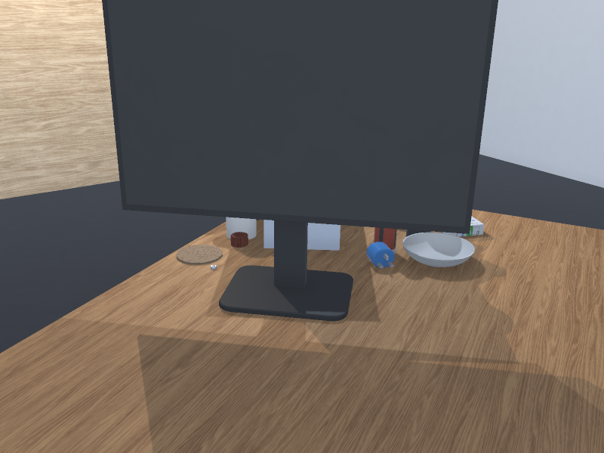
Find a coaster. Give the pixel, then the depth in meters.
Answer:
(199, 254), 1.219 meters

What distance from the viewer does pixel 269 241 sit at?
49.56 inches

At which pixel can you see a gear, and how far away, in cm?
(239, 239), 125.9 cm

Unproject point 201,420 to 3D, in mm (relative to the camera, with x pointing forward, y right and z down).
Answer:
(756, -125, 243)

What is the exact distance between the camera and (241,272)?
3.708 feet

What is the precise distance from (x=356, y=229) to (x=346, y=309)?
396mm

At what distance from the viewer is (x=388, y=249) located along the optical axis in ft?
3.845

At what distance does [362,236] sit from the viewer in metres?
1.333

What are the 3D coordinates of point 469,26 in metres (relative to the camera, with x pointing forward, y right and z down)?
(0.871, 0.241, -0.288)

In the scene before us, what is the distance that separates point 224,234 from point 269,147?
0.398m

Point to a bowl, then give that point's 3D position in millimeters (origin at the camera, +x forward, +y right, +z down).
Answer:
(438,249), at (1257, 283, 48)

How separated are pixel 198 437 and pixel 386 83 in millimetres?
567

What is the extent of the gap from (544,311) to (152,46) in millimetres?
780

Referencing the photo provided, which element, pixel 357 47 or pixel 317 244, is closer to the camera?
pixel 357 47

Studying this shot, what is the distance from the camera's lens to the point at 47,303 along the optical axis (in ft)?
8.170

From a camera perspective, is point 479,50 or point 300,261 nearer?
point 479,50

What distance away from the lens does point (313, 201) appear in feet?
3.293

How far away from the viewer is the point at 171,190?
103.7cm

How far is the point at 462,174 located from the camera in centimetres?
94.9

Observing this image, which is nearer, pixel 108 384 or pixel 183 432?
pixel 183 432

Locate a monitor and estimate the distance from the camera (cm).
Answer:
(300, 123), 96.0 cm
